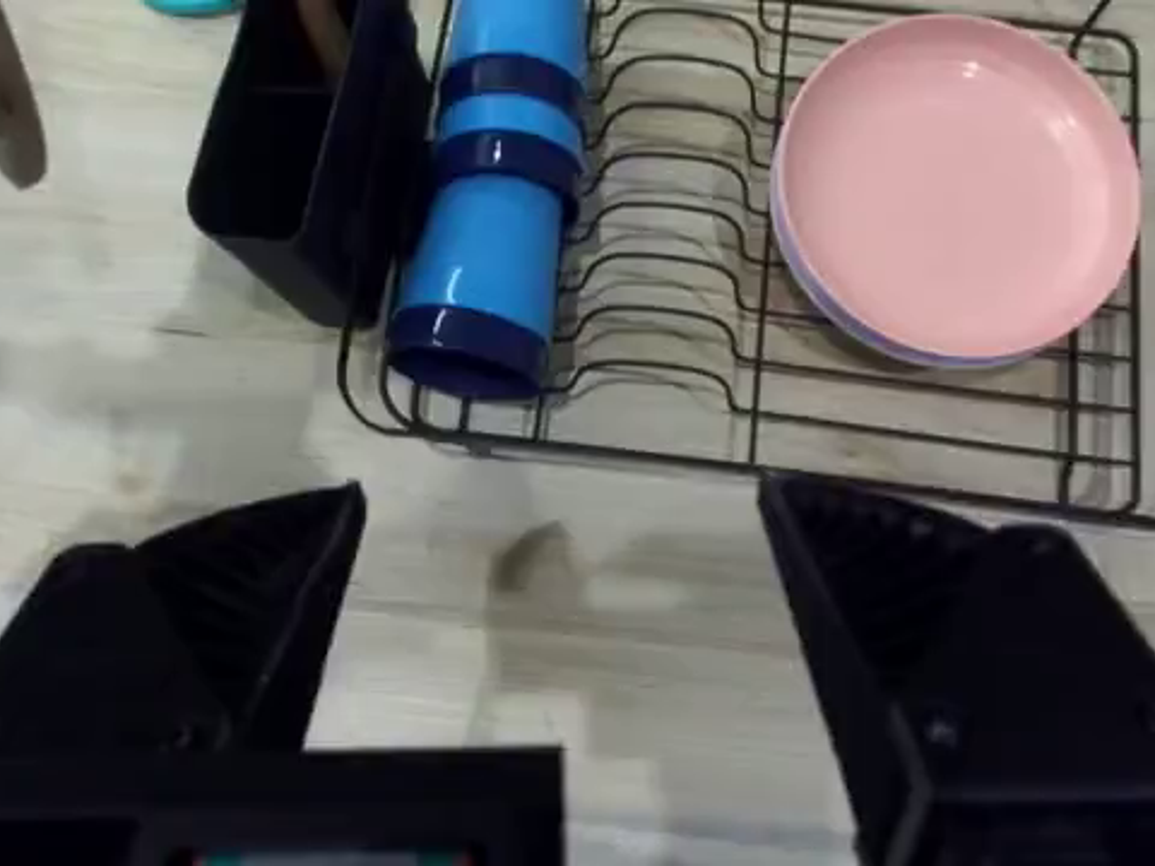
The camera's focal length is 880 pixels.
How much distance lies between the black cup at column 287, row 145 and the rack at column 732, row 410, point to point in inches?
The distance is about 10.1 inches.

Sanity check: how long is the blue cylinder at column 494, row 193 really in inches?
My estimate is 4.3 inches.

Planning a pinch grasp on the blue cylinder at column 494, row 193: how wide is it in inches?
Maybe 2.7 inches.

Quick check: how far is the blue cylinder at column 494, row 193 from the pink plate at column 949, row 193 in inches?
Best guess: 9.3 inches.

